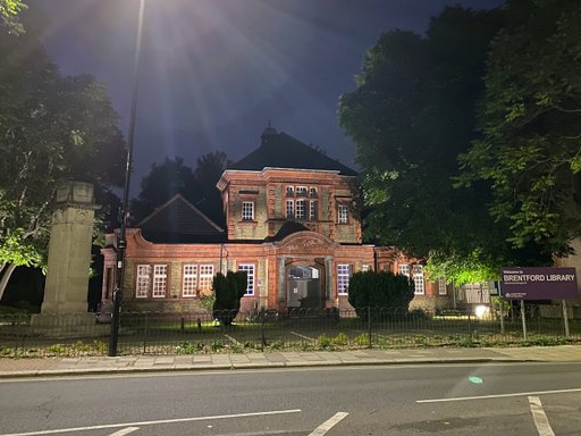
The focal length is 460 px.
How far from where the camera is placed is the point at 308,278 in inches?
1416

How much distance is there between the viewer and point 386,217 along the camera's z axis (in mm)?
30553

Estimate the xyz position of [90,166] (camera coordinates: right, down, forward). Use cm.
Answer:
(-1326, -343, 3156)

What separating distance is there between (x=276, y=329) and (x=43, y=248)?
1611 centimetres

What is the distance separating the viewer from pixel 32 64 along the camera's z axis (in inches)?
851

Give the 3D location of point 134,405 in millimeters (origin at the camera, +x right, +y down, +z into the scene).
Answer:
(-2634, 3182, 8015)

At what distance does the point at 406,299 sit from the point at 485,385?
52.4ft

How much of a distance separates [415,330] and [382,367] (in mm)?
7752

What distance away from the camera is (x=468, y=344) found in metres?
16.4

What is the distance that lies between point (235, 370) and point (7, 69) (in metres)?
15.2

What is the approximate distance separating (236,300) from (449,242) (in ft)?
40.5

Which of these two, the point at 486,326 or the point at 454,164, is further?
the point at 454,164

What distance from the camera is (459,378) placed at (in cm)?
1058

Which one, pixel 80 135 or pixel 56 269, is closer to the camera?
pixel 56 269

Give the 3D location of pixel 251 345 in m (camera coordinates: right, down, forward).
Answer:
(-1.33, 4.37, 15.99)

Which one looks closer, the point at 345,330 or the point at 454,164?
the point at 345,330

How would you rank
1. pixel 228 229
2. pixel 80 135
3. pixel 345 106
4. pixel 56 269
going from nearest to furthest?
pixel 56 269
pixel 80 135
pixel 345 106
pixel 228 229

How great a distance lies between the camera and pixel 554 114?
23.3m

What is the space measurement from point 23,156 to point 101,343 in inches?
593

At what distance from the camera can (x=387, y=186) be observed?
29482 millimetres

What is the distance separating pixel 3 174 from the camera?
2398 cm

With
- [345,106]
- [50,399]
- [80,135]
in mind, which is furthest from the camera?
[345,106]

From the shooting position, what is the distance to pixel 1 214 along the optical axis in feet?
85.6
